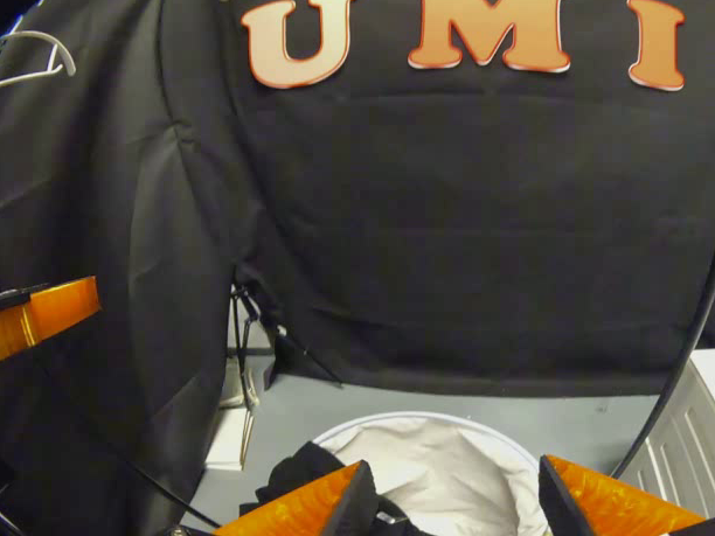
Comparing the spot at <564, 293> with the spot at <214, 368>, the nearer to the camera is the spot at <564, 293>.
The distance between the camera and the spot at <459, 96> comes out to 76.6 centimeters.
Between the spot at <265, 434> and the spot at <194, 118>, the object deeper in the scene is the spot at <265, 434>.
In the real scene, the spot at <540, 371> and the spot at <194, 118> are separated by 144.2 centimeters, point to point.
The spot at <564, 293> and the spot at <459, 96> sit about 66.8 centimeters from each other.
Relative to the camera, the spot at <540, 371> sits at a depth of 109.7 centimeters.
